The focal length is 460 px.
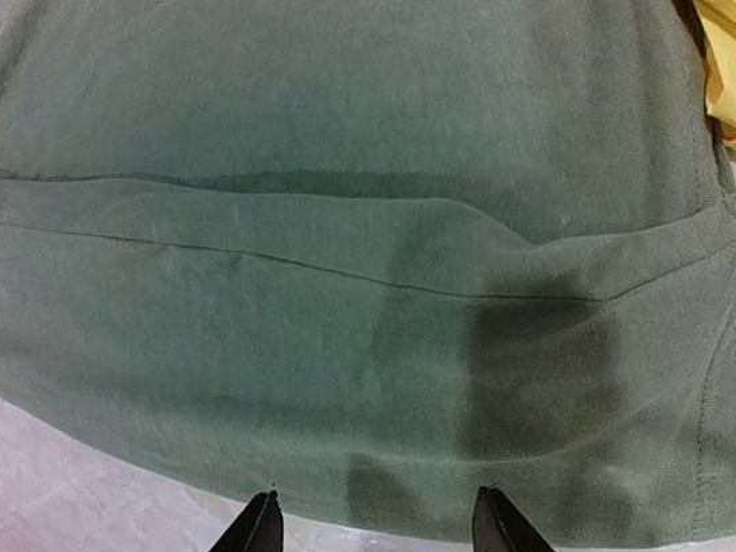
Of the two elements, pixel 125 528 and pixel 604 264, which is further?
pixel 125 528

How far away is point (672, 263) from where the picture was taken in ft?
0.42

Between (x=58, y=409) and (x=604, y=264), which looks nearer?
(x=604, y=264)

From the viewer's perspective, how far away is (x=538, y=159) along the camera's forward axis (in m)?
0.14

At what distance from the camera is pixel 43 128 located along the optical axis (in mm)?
191

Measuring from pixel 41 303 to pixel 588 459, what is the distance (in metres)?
0.25

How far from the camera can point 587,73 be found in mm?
134

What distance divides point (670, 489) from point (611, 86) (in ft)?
0.47

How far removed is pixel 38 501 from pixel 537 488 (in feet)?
0.85

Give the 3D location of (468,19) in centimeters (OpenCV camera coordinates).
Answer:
(3.6, -9.1, 14.3)

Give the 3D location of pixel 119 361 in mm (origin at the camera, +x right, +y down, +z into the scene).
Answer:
(-107, 36, 175)

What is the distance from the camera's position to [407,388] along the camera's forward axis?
0.485 feet

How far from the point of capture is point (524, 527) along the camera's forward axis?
7.2cm

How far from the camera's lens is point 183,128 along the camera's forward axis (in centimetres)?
16.8

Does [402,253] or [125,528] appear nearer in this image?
[402,253]

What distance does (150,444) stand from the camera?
171mm

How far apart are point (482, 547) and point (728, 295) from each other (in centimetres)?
11.8

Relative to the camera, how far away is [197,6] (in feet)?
0.55

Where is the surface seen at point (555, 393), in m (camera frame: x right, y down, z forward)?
(0.060, 0.038, 0.137)

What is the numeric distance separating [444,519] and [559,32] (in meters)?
0.18

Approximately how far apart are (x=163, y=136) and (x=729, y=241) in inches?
8.59
